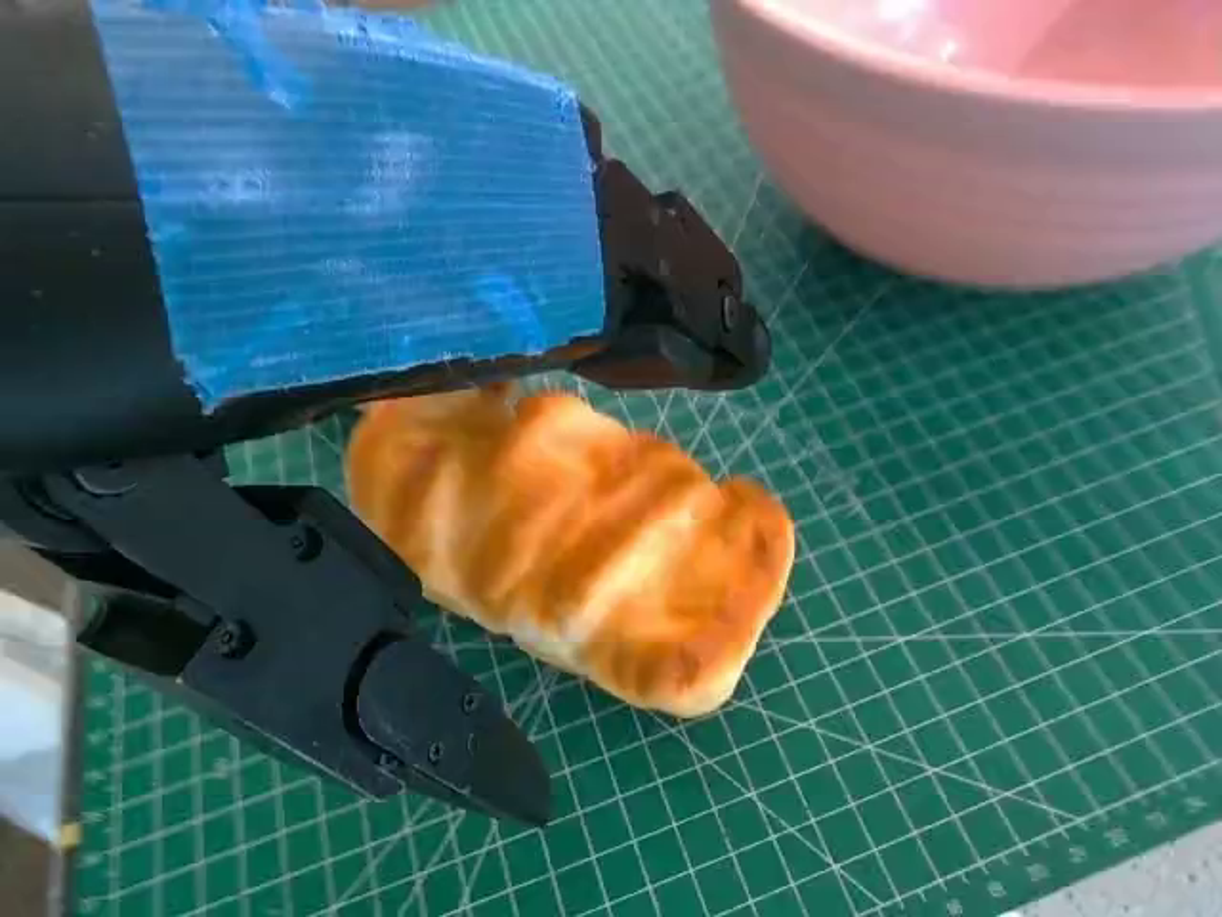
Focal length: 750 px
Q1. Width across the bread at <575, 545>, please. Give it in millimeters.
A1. 54 millimeters or so.

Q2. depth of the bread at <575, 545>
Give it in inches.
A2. Depth: 6.2 inches.

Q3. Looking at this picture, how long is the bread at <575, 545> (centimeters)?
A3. Roughly 10.4 centimeters.

